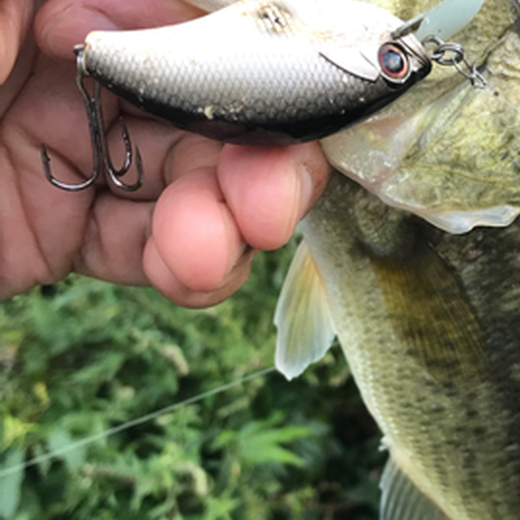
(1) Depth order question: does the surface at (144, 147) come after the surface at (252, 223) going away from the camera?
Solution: yes
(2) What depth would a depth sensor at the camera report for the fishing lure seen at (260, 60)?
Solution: 13.2 cm
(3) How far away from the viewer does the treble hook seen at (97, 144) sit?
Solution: 14.7 cm
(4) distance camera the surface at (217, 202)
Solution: 15.9 cm
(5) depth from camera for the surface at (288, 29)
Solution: 13.4 cm
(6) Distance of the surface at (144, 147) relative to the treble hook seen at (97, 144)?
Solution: 4.7 cm
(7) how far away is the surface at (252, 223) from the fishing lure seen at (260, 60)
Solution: 3.5 cm
